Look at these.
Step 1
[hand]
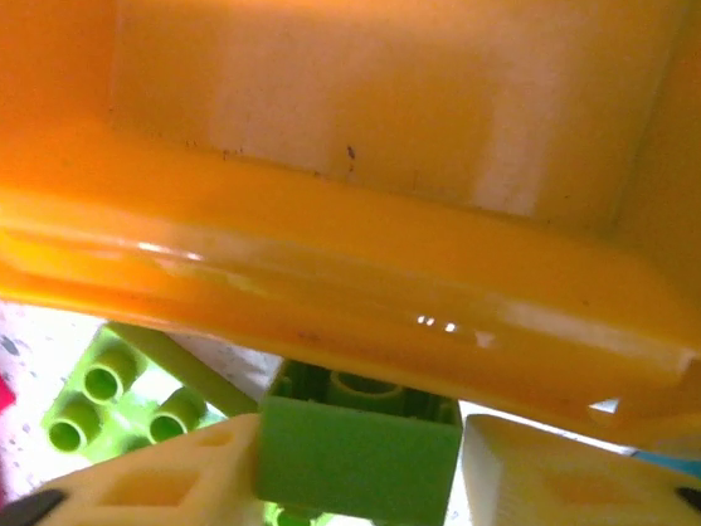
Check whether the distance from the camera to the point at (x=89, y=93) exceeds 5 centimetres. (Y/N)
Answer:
Y
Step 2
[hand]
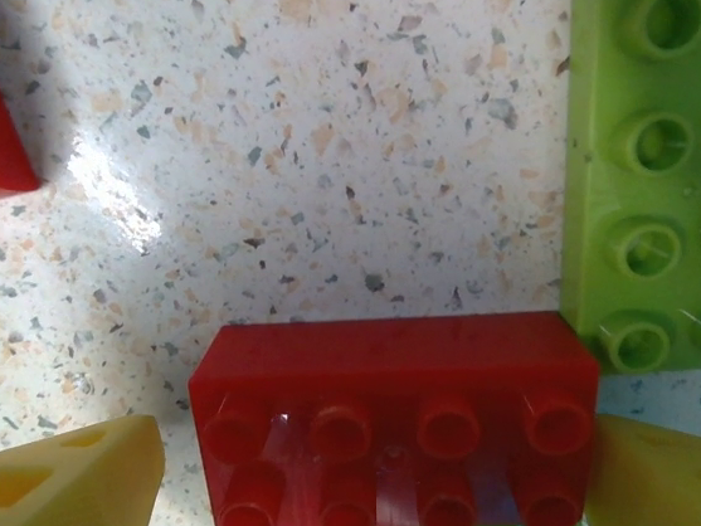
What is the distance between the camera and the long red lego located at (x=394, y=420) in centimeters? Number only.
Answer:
7.9
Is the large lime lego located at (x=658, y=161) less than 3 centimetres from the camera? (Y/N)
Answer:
N
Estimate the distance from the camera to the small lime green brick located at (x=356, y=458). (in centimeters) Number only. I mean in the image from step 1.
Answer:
7.6
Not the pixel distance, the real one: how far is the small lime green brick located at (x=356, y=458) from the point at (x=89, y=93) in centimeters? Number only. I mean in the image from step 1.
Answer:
7.8
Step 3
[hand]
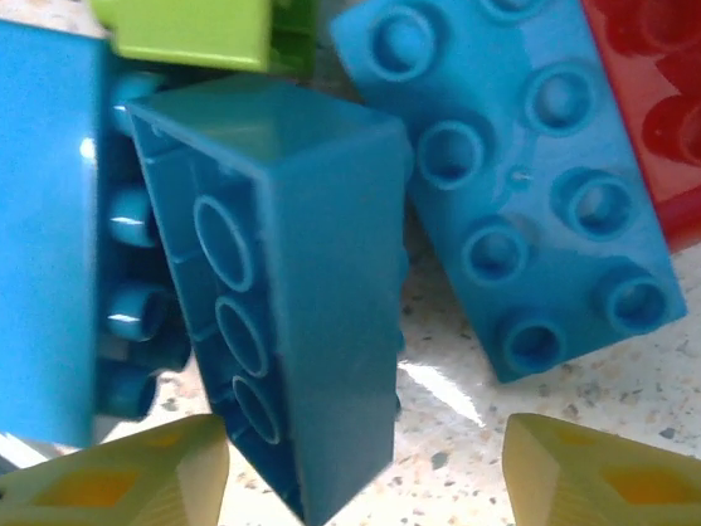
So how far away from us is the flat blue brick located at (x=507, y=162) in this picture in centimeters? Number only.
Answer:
7.0
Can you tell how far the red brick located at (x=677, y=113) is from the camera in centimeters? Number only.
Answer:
6.5
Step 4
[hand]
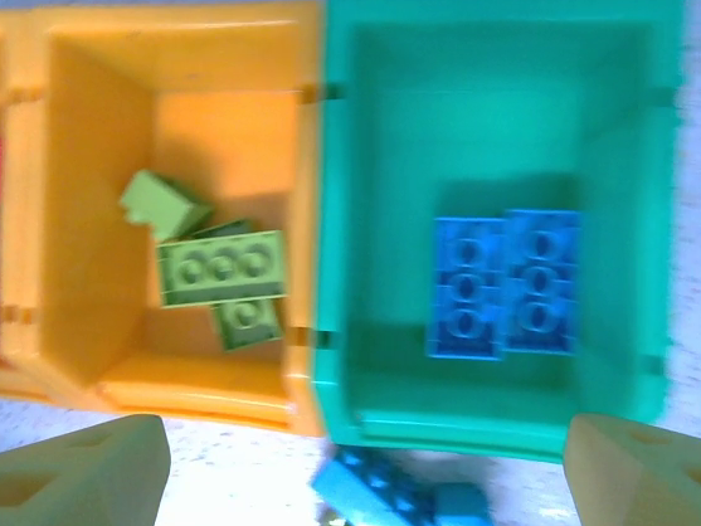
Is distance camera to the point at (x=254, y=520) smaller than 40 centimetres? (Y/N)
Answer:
Y
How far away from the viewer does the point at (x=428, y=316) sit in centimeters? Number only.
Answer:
24.9
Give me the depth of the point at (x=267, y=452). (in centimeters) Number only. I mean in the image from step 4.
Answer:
26.7
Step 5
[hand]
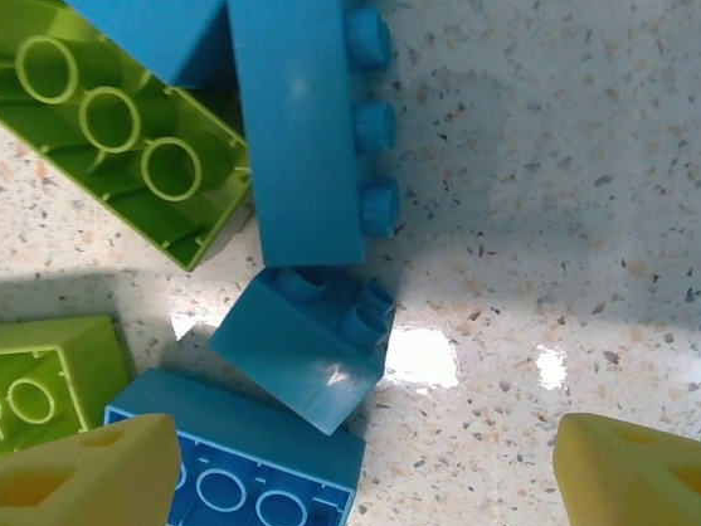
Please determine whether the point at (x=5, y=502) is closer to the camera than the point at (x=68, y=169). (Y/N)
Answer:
Y
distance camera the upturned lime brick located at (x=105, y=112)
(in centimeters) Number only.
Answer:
10.4
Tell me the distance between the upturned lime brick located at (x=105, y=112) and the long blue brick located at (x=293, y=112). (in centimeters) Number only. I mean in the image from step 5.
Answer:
4.7
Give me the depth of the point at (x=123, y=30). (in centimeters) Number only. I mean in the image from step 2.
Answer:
7.8
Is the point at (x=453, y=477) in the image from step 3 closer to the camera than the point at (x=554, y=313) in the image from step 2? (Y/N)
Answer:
N
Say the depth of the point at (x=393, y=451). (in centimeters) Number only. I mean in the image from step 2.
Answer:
8.0
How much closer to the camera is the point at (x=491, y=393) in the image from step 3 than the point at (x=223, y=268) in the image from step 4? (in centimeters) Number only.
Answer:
13.5
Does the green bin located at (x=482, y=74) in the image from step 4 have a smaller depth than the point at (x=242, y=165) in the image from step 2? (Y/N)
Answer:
N
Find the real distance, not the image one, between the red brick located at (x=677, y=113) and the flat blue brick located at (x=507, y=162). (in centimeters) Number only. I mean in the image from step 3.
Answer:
2.3
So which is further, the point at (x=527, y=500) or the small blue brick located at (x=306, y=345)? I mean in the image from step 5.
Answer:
point at (x=527, y=500)
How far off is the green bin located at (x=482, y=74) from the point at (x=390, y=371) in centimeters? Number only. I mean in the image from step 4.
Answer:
14.9
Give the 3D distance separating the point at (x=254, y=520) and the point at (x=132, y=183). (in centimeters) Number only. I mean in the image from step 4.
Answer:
18.9
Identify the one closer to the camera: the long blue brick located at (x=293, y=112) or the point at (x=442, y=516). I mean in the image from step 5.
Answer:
long blue brick located at (x=293, y=112)
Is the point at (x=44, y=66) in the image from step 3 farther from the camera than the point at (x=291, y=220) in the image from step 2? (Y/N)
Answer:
N
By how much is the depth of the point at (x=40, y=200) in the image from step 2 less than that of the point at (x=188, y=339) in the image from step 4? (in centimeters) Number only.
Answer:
18.1
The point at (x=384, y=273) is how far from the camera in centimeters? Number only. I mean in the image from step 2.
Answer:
9.0
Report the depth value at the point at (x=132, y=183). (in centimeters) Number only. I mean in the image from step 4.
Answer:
23.7
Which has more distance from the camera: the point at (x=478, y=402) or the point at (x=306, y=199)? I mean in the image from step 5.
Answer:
point at (x=478, y=402)
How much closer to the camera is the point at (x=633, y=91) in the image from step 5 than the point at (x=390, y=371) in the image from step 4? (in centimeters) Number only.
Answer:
14.9
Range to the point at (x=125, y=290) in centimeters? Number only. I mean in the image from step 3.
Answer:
7.7
